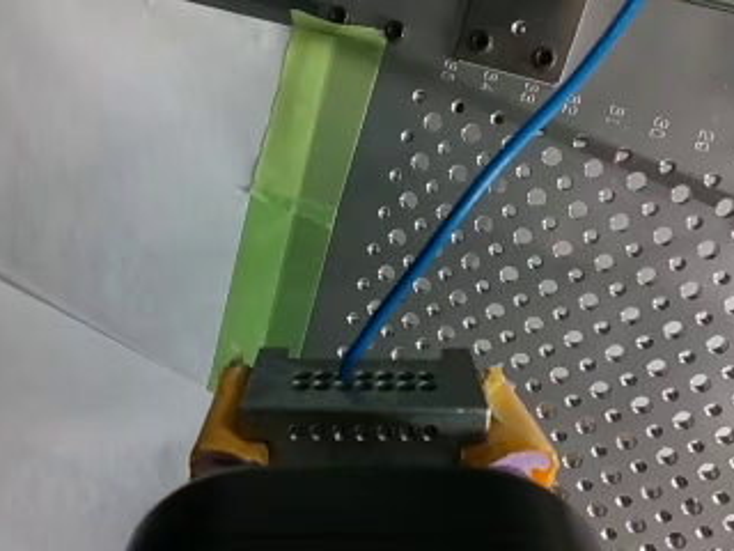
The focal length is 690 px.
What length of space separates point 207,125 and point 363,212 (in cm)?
10.0

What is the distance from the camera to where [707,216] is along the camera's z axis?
318 mm

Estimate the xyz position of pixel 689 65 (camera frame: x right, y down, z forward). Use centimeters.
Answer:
(14.2, -9.2, 31.1)

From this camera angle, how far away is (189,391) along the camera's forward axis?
16.16 inches

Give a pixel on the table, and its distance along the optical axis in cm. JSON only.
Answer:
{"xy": [668, 345], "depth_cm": 33.2}

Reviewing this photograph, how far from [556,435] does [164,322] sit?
0.231 m

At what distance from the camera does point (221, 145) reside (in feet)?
1.244

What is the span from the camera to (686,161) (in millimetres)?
317

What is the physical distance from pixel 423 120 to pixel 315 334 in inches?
5.03

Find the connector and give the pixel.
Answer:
(370, 402)

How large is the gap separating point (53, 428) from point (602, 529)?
342 mm

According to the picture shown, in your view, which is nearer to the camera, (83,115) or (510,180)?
(510,180)

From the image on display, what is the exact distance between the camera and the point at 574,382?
0.347 m

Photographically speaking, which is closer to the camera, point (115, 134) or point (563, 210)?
point (563, 210)

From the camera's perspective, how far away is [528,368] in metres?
0.351

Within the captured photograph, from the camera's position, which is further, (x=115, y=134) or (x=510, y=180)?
(x=115, y=134)

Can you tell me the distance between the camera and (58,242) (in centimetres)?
42.2

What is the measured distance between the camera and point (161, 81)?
38.4 cm

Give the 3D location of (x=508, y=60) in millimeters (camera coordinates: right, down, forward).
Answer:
(65, -99, 325)
